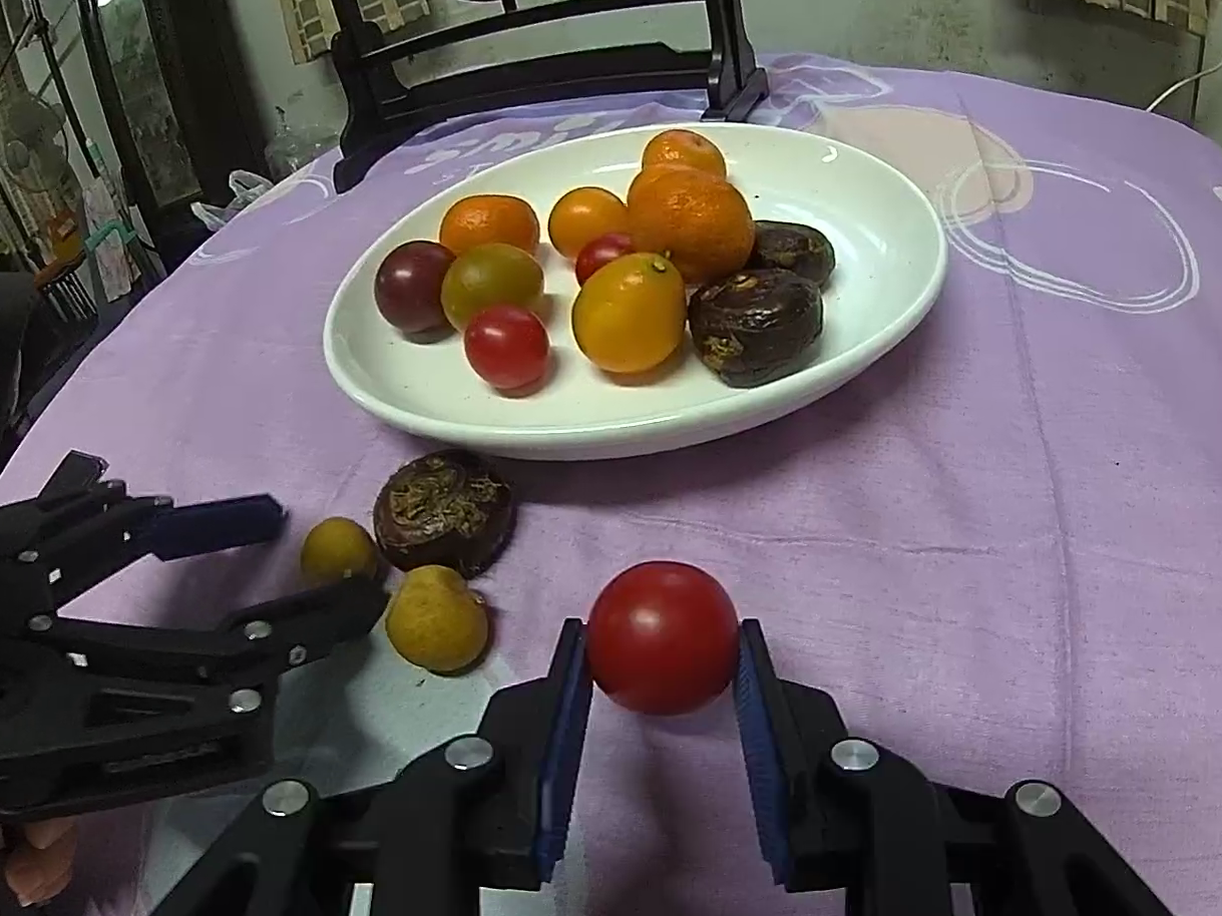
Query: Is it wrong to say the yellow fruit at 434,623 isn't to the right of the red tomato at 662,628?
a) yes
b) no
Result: b)
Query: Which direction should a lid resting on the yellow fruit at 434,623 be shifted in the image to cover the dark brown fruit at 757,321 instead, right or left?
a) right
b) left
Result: a)
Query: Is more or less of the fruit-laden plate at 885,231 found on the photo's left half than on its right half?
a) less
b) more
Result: a)
